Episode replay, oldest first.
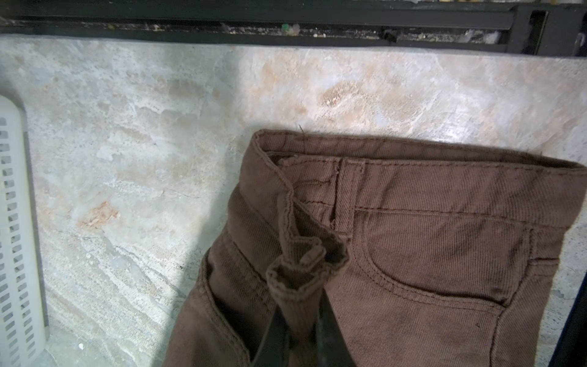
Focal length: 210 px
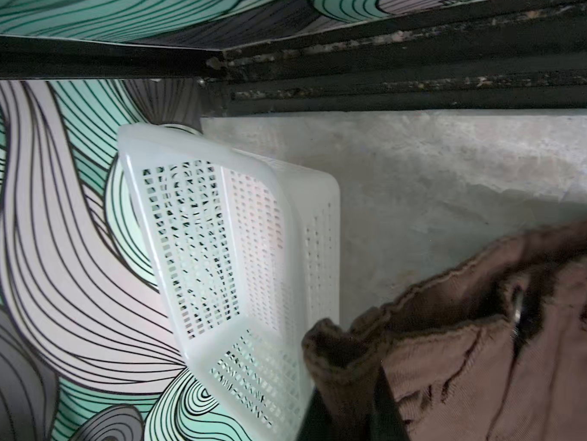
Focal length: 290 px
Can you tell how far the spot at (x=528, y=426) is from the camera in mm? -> 150 millimetres
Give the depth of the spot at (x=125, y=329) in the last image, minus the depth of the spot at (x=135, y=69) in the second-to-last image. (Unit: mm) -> 282 millimetres
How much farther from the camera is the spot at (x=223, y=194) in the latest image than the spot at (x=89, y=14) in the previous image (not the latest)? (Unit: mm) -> 236 millimetres
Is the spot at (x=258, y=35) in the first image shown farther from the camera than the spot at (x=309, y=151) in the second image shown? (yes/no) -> No
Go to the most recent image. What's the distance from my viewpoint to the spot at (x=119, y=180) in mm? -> 404 millimetres
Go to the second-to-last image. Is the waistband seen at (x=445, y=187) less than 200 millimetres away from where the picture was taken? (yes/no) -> Yes
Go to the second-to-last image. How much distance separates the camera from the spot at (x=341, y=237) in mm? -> 150 millimetres
